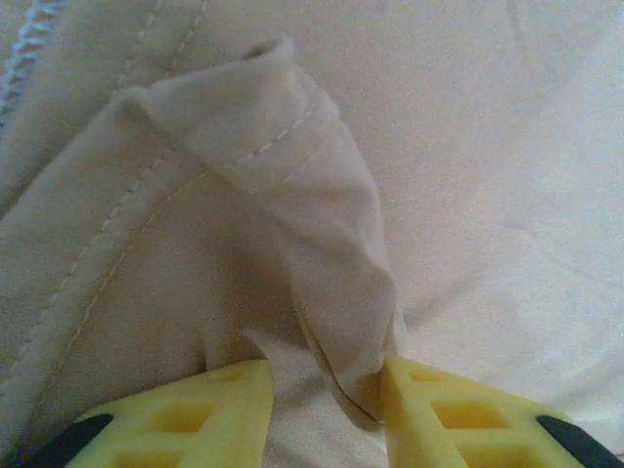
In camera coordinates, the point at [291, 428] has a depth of 101 mm.
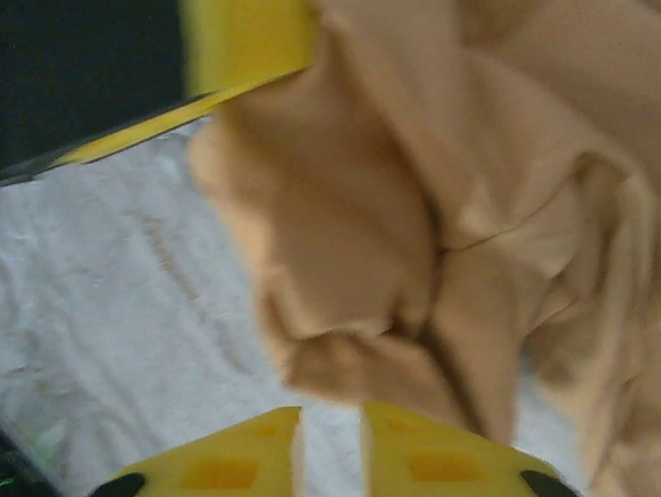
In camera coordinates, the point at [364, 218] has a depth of 119 mm.
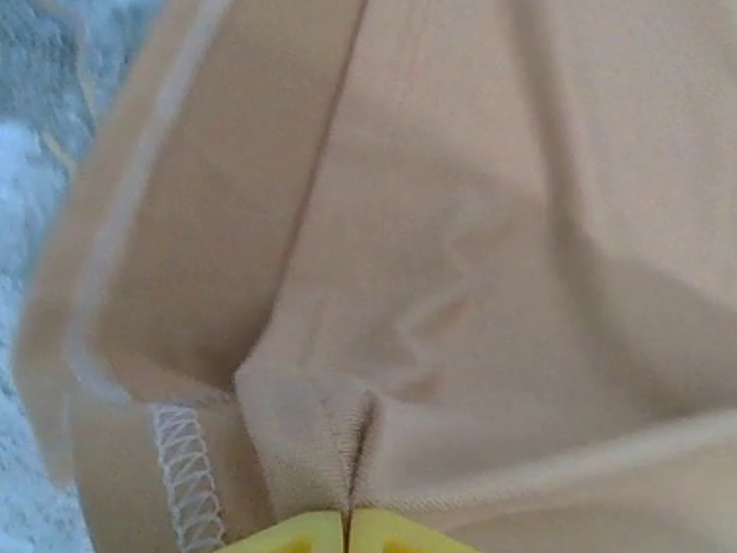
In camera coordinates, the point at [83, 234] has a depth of 200 mm.
